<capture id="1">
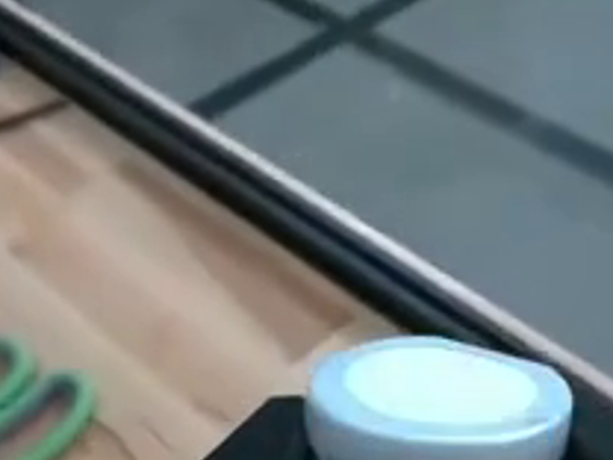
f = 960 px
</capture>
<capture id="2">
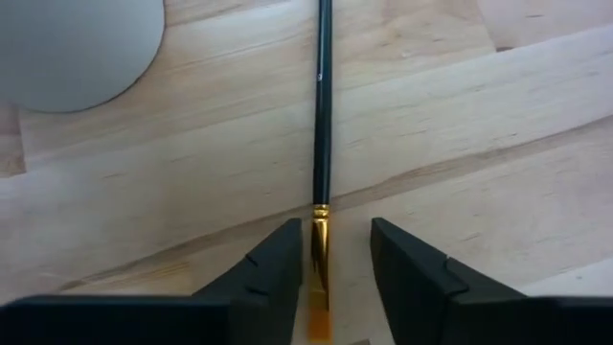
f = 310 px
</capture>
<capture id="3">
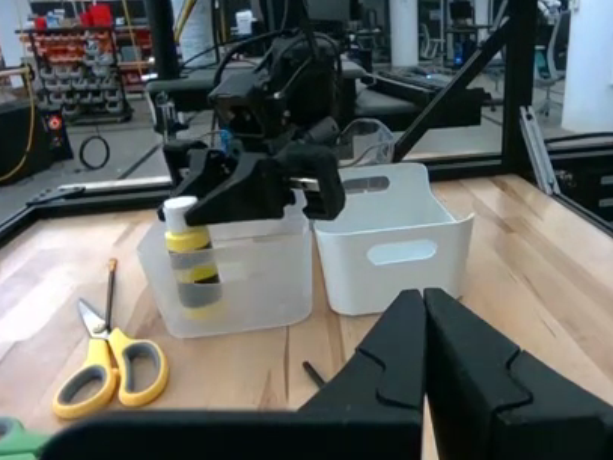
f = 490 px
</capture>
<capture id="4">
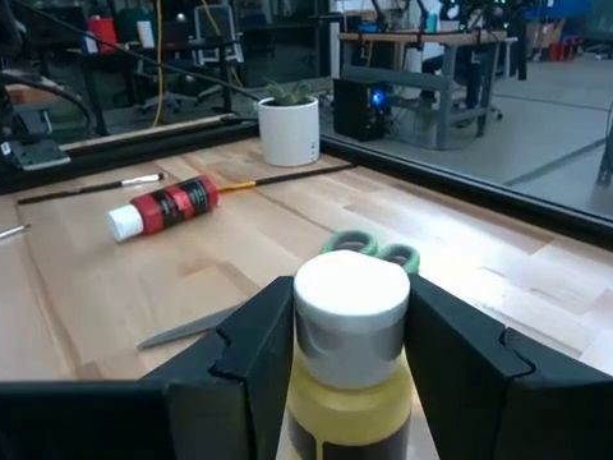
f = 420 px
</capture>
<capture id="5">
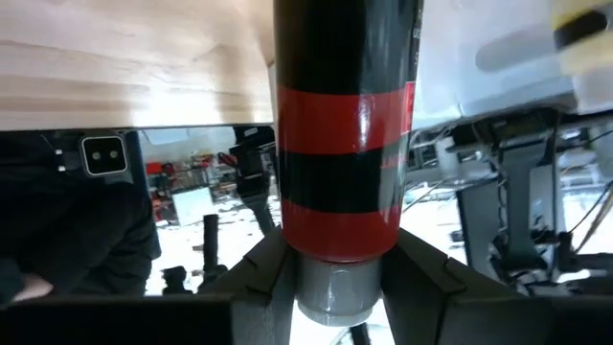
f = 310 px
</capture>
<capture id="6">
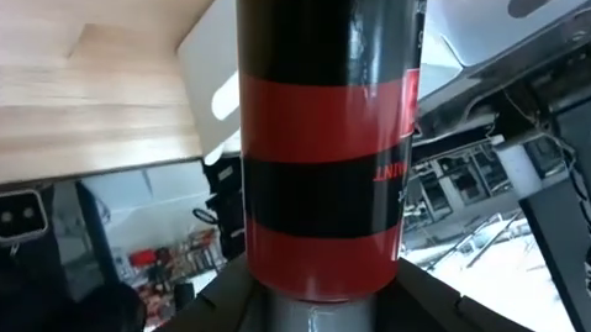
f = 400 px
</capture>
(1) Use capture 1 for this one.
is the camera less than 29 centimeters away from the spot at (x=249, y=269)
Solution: no
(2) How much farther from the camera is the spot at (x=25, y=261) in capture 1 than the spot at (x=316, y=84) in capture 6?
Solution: 42.6 centimeters
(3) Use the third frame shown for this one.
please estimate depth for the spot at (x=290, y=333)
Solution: 42.0 centimeters
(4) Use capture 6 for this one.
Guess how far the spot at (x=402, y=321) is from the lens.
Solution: 7.8 centimeters
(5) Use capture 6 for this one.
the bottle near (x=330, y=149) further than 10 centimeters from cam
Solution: no
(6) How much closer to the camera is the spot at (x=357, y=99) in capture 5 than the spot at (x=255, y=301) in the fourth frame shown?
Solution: 2.3 centimeters
